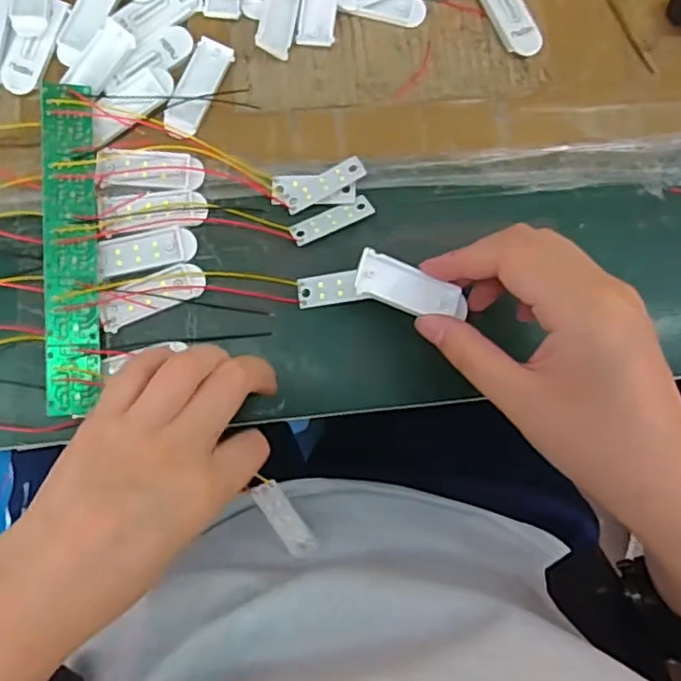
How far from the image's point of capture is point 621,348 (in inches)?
9.53

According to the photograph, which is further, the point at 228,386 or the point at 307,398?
the point at 307,398

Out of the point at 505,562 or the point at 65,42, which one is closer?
the point at 65,42

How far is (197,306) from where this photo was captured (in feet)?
1.071

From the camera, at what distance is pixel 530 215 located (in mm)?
356

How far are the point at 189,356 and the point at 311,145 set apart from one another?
0.482ft

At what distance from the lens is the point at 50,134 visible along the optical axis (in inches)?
11.92

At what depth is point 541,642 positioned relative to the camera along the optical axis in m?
0.233

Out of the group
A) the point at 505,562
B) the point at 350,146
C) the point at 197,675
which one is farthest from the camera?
the point at 505,562

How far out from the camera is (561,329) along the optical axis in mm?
250

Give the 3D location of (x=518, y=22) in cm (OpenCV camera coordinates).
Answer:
(10.1, -18.2, 35.1)

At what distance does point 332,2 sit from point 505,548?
13.31 inches

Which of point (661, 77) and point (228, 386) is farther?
point (661, 77)

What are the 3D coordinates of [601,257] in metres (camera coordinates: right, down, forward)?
(0.146, -0.048, 0.362)

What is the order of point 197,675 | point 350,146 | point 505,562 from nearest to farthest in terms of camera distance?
point 197,675 → point 350,146 → point 505,562

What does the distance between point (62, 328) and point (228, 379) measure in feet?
0.327

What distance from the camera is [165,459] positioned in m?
0.254

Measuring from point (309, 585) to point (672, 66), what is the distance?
354 mm

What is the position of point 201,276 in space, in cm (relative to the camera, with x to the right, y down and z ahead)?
(-7.6, -3.5, 32.6)

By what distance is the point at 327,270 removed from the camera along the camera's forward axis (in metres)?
0.332

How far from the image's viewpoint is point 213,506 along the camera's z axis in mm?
267

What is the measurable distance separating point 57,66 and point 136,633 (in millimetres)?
320

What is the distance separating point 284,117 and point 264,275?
0.090 metres
